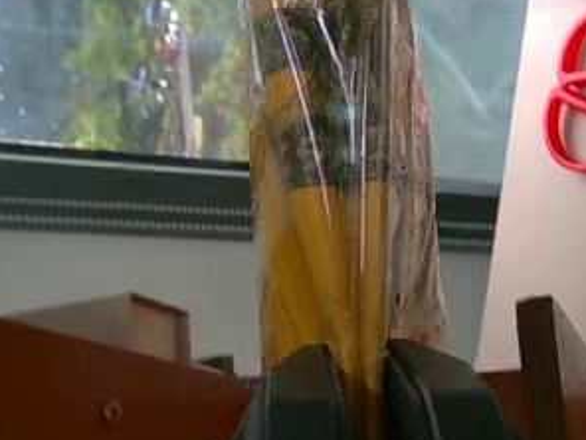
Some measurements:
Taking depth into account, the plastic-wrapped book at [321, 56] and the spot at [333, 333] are 4.0 centimetres apart.
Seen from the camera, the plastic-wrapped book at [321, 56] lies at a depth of 11.3 centimetres.
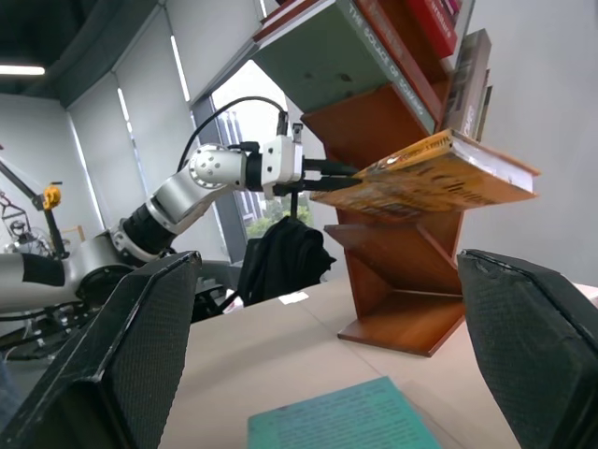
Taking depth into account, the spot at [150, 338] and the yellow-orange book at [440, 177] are 32.0 centimetres apart.
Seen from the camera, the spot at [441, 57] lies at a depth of 51.5 centimetres.
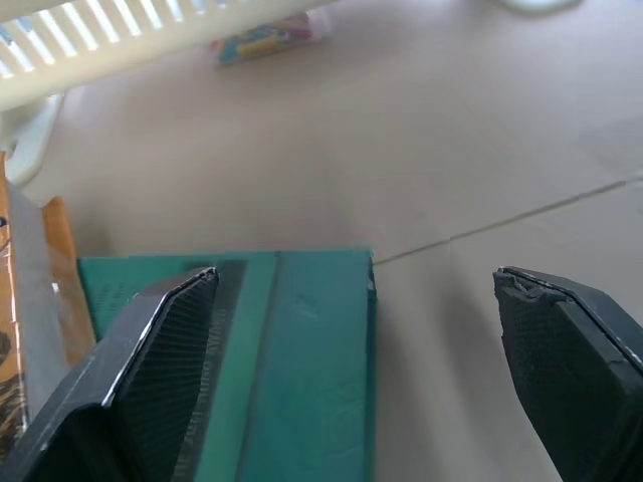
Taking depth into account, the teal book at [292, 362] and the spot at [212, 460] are 3.0 centimetres apart.
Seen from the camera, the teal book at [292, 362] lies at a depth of 10.6 centimetres.
